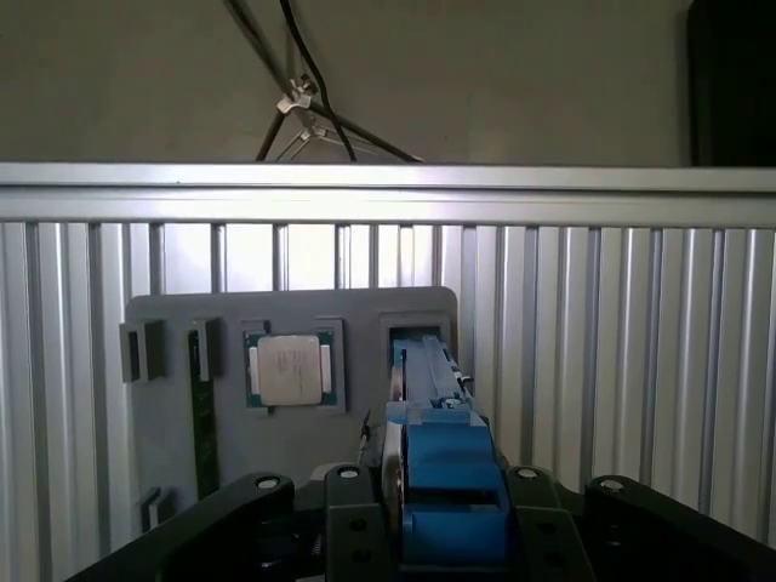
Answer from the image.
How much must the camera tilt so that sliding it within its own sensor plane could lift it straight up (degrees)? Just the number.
88
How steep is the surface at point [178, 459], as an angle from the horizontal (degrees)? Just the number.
3
